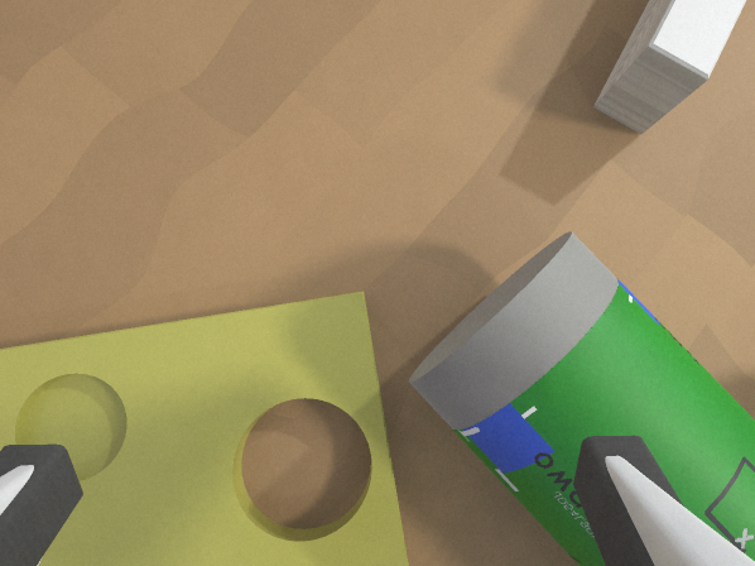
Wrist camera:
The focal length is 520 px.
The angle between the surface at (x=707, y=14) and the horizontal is 0°.
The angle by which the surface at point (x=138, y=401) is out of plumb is 90°.
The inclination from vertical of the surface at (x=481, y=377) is 52°.
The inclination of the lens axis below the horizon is 81°.
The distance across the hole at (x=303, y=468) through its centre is 4 centimeters.
